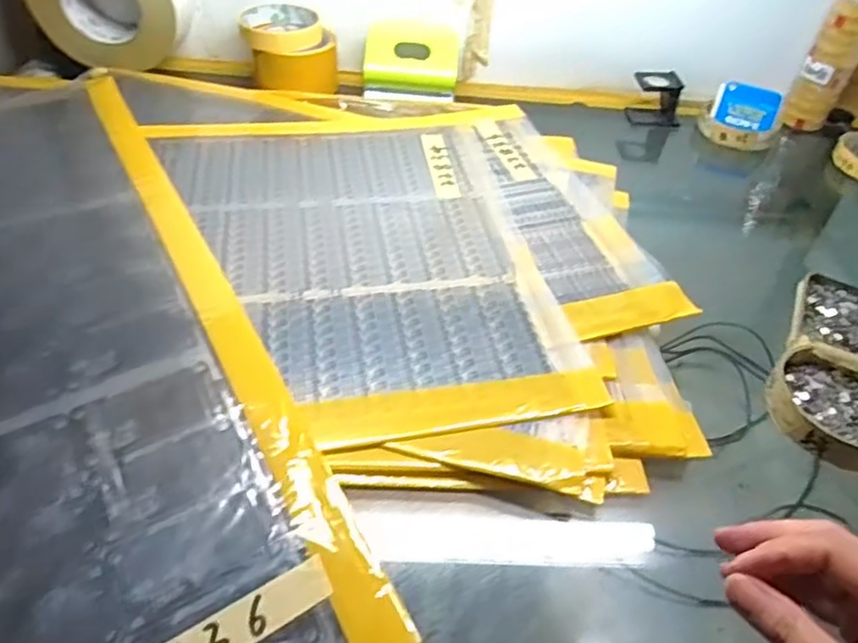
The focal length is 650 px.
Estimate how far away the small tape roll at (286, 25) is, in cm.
67.9
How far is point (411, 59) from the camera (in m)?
0.666
